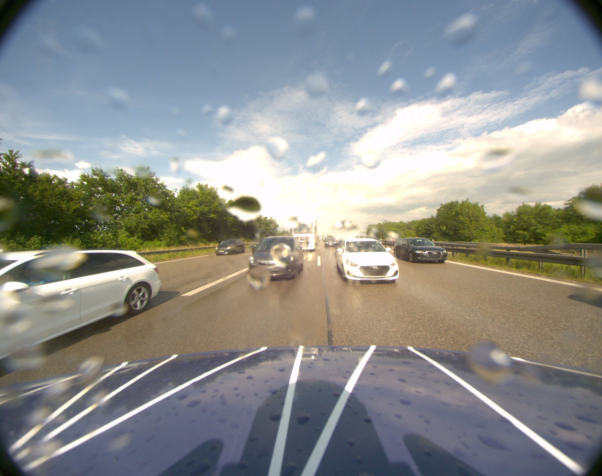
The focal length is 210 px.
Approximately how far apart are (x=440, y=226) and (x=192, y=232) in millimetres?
64511

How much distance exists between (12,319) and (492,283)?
10.8 metres

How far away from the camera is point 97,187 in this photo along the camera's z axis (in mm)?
19619

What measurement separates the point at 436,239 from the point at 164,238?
64.3 metres

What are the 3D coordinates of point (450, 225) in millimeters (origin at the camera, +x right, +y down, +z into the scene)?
(38618, -3812, 55165)

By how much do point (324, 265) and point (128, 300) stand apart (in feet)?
30.8

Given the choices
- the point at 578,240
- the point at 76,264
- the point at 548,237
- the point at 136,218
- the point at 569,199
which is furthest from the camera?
the point at 569,199

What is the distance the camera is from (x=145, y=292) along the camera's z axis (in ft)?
15.4

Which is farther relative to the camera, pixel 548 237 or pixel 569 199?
pixel 569 199

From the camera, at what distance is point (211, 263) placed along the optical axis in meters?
14.7

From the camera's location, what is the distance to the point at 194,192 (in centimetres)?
3008

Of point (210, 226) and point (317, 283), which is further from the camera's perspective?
point (210, 226)

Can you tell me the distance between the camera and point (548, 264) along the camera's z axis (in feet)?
24.9

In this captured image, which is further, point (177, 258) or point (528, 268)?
point (177, 258)

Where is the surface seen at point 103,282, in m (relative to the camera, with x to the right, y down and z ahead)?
(-3.58, 0.75, 3.80)

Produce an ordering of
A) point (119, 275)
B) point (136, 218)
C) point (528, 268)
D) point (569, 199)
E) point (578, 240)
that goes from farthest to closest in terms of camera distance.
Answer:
point (569, 199) → point (578, 240) → point (136, 218) → point (528, 268) → point (119, 275)

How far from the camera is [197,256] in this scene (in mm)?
21203

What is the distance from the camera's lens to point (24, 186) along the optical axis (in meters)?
15.0

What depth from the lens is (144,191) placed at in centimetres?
2372

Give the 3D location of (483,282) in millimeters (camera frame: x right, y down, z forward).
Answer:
(6105, 1429, 7132)

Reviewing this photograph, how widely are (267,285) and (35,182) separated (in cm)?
2126

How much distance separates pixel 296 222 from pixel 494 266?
1735cm

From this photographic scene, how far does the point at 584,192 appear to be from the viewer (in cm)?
2968
